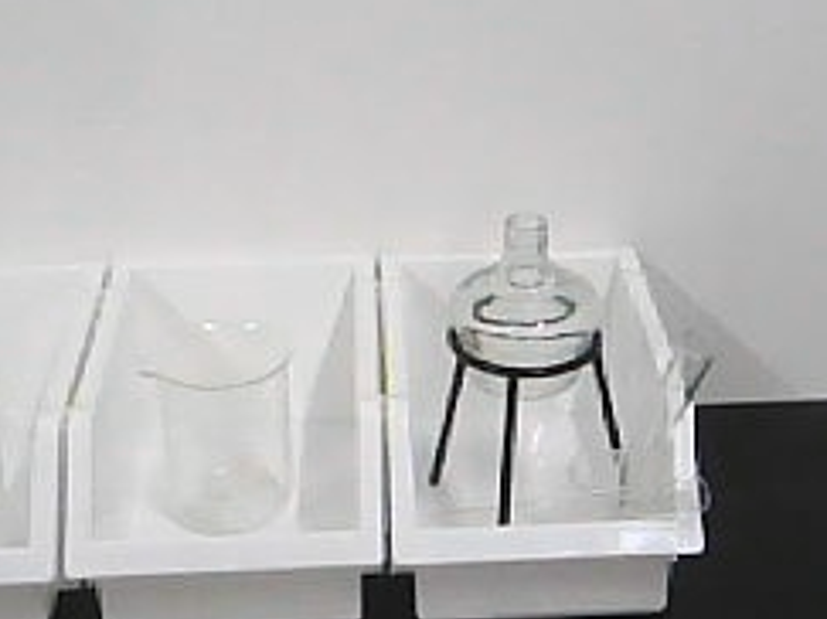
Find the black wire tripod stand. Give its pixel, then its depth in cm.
(512, 375), 86.6 cm
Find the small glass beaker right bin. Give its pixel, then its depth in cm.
(658, 430), 84.1 cm
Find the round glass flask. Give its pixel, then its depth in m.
(519, 328), 0.873 m
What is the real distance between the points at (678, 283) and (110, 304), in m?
0.341
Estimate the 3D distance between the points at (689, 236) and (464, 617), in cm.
28.9
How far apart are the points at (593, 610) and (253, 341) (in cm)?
27.7
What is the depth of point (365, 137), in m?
0.975
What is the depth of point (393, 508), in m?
0.829
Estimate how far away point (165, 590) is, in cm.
82.8
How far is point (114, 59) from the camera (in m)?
0.939
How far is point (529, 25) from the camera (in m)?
0.955
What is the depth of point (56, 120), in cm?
95.2
